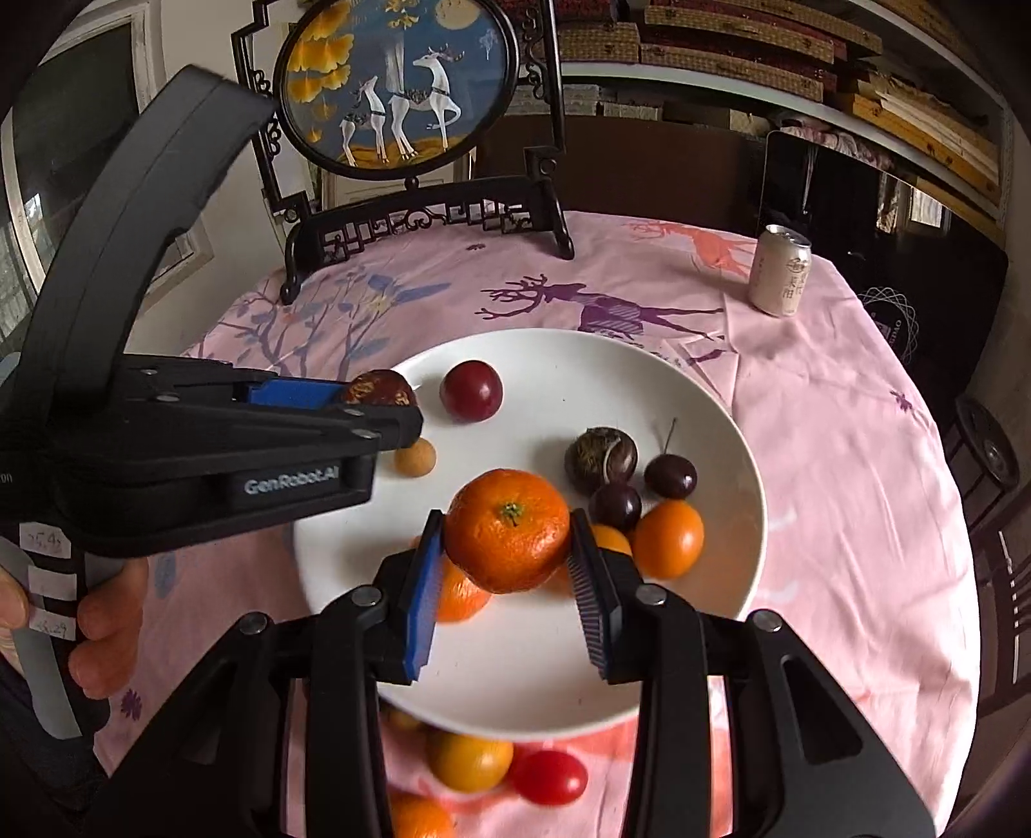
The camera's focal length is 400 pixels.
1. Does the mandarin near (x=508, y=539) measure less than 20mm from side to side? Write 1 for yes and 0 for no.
0
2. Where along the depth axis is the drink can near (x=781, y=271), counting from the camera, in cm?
It's 31.2cm away.
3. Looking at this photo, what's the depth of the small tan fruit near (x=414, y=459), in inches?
Looks like 8.8in.
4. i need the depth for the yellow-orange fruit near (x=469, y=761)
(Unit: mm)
I'd say 111mm.
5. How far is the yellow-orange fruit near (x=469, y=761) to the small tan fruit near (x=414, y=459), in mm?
It's about 162mm.
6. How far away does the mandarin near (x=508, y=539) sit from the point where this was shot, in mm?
Looks like 103mm.
